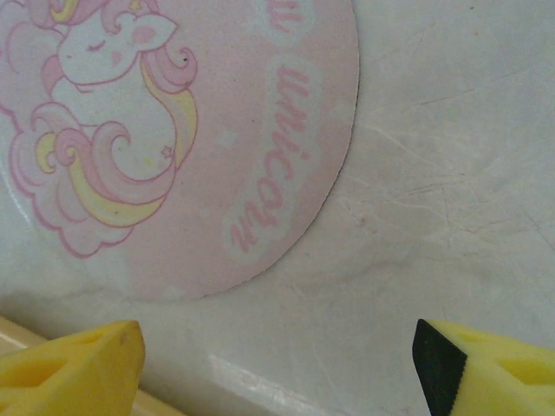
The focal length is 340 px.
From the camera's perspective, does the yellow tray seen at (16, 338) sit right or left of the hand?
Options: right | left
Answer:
left
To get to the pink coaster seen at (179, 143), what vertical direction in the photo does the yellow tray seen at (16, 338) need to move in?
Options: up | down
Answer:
up
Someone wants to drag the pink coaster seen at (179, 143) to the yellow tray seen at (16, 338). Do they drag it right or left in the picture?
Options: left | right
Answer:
left
